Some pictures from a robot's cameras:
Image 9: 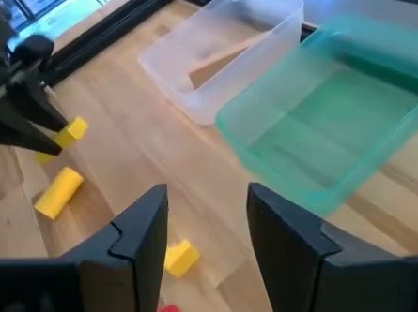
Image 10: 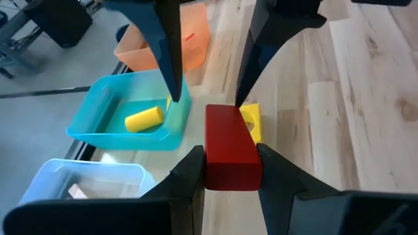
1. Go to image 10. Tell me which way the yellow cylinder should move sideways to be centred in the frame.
right
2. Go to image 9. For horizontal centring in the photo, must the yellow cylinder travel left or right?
right
